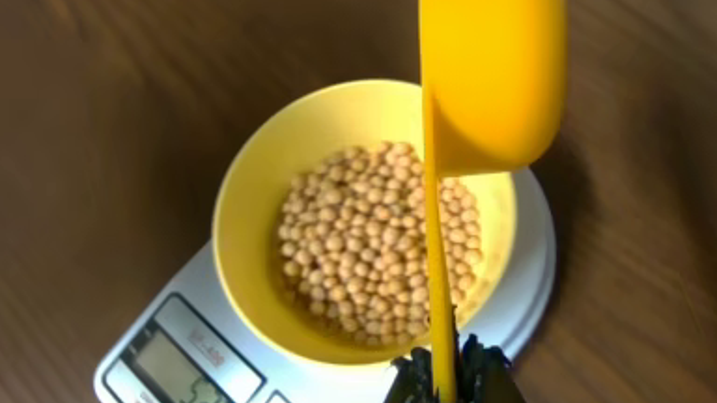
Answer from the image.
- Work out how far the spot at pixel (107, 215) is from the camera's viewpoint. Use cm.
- I'd estimate 36.2 centimeters.
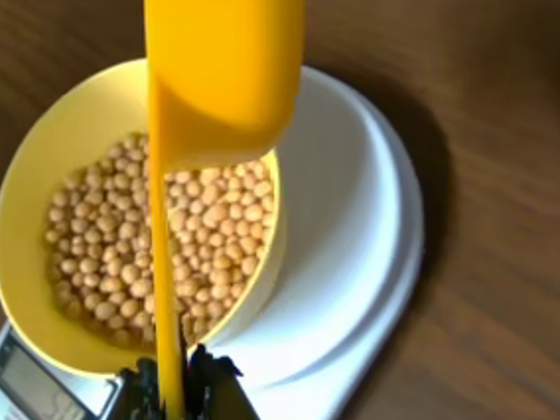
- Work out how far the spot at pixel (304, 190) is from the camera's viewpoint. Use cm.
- I'd estimate 25.1 centimeters.
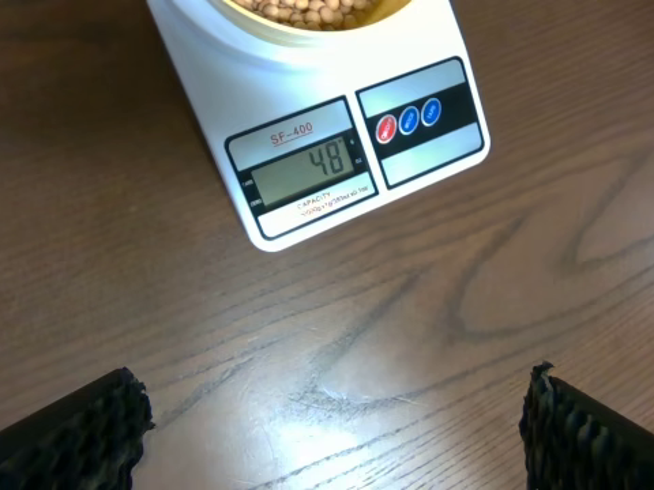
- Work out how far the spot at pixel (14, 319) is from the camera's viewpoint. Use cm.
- I'd estimate 21.5 centimeters.
